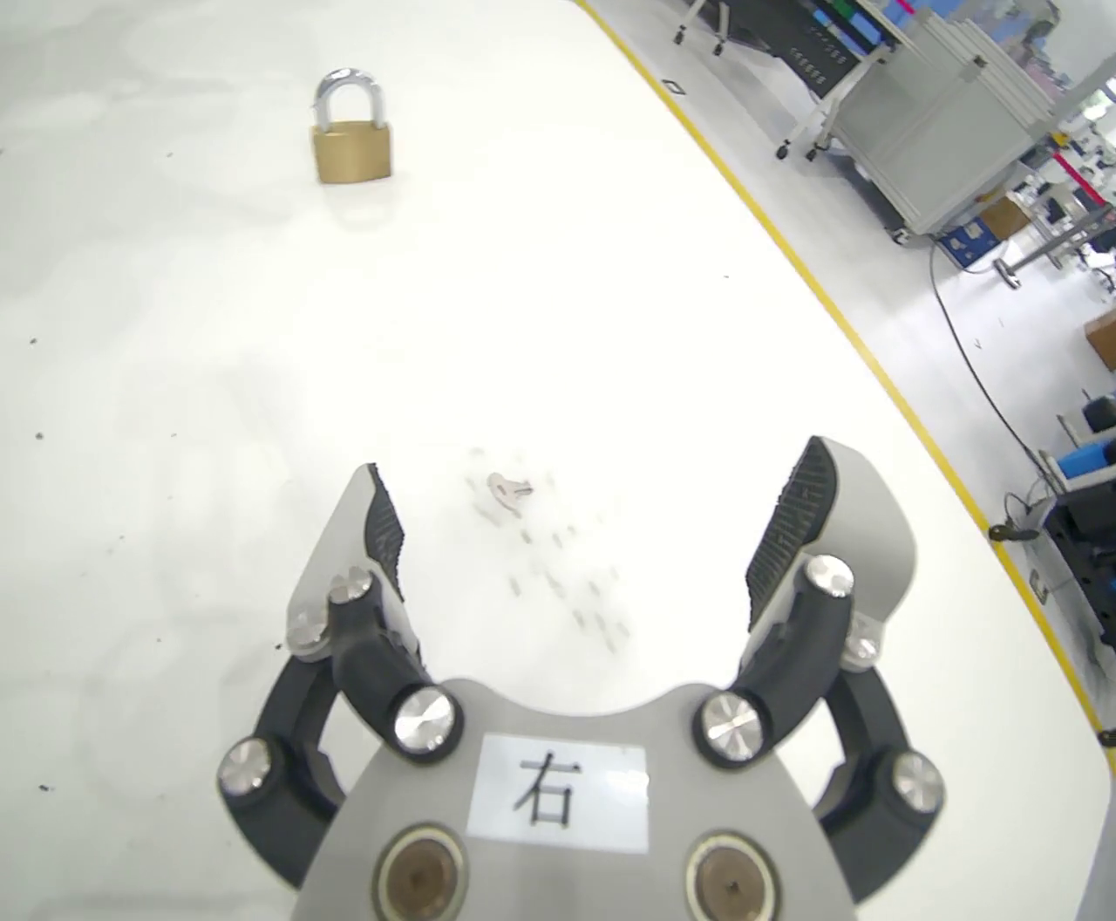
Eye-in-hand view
| real distance the padlock at [350, 144] to the small silver key at [507, 490] | 0.22m |
| the padlock width | 0.04m |
